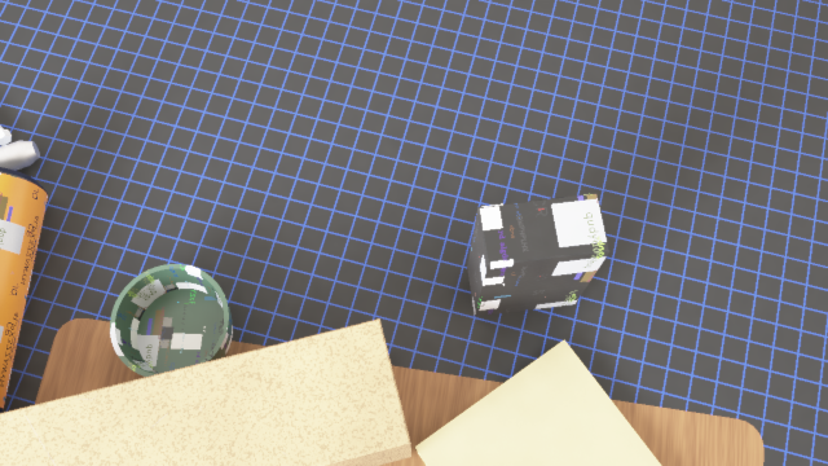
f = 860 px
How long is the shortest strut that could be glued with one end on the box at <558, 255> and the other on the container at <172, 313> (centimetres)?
Around 14 centimetres

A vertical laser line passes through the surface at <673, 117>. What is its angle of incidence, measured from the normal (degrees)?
Around 0 degrees

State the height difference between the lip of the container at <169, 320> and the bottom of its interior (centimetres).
Around 3 centimetres

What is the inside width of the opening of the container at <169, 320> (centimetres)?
Around 6 centimetres

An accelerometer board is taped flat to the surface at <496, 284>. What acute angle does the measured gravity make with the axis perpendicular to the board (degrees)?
Around 90 degrees

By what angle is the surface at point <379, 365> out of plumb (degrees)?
Around 90 degrees

